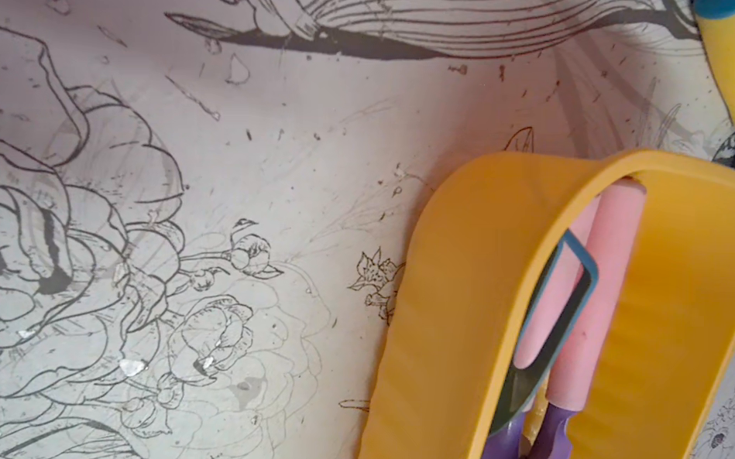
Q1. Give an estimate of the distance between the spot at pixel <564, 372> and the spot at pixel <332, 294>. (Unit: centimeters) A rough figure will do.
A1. Approximately 12 centimetres.

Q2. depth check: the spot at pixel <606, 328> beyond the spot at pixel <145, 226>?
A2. Yes.

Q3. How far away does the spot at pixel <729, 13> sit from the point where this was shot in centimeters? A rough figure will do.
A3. Approximately 25 centimetres.

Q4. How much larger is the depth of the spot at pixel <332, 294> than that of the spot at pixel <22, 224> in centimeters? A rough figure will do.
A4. Approximately 6 centimetres.

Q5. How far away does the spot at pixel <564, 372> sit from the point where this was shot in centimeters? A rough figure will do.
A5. Approximately 24 centimetres.

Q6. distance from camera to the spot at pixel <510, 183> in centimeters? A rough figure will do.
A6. Approximately 18 centimetres.

